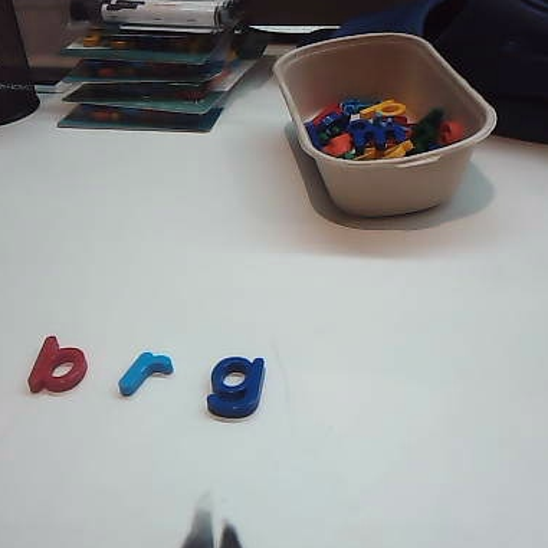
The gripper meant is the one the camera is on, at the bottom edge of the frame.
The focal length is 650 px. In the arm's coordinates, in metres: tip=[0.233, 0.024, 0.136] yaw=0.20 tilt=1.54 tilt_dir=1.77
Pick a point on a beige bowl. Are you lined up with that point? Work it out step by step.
Beige bowl: pixel (397, 187)
Going straight down, the gripper lands: below the picture
Offset right in the picture ≈ 0.070 m
Offset up in the picture ≈ 0.285 m
Picture right, in the arm's axes = (cos(yaw), sin(yaw)) = (cos(0.20), sin(0.20)) = (0.980, 0.199)
Picture up, in the arm's axes = (-sin(yaw), cos(yaw)) = (-0.199, 0.980)
Move = offset right · picture right + offset up · picture up = 0.070 · (0.980, 0.199) + 0.285 · (-0.199, 0.980) = (0.012, 0.293) m
Goal = tip + move = (0.233, 0.024) + (0.012, 0.293) = (0.245, 0.317) m
Distance to move = √(0.012² + 0.293²) = 0.293 m
Lined up (within 0.02 m)? 0.293 ≥ 0.02, so no
